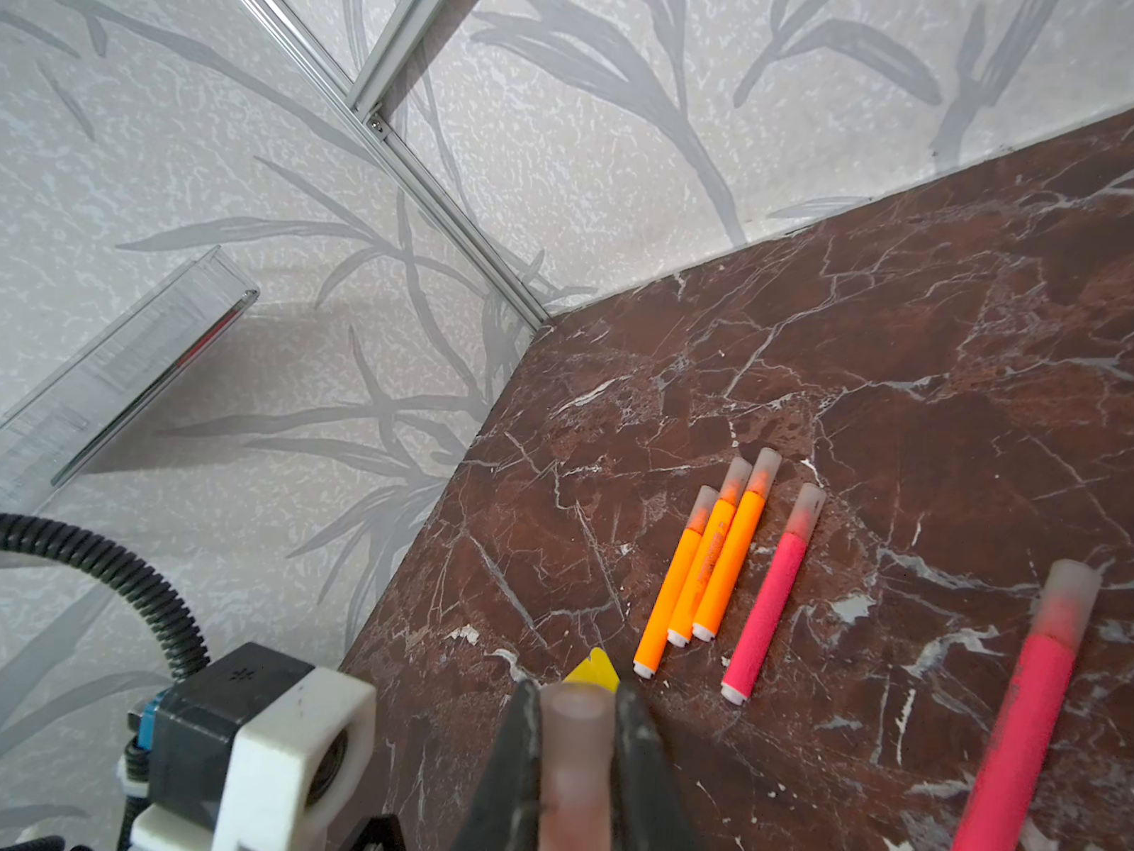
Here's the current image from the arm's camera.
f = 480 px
A curtain is raised over the photo from its bottom edge. Which of the pink pen near (1005,787) or the translucent pen cap near (1071,586) gets covered first?
the pink pen
Someone sees this photo directly on a screen. Which half, left or right, should they look at to find the pink pen near (1005,787)?
right
